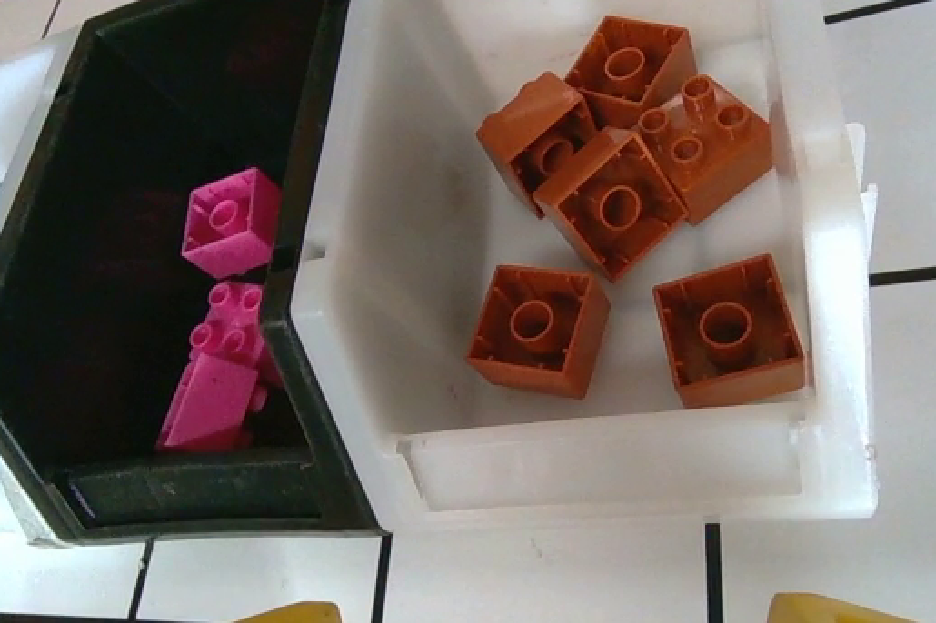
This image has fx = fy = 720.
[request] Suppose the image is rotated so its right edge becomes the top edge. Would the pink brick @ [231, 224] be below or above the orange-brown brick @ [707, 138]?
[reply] below
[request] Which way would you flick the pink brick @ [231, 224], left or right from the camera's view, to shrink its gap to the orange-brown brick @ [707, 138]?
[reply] right
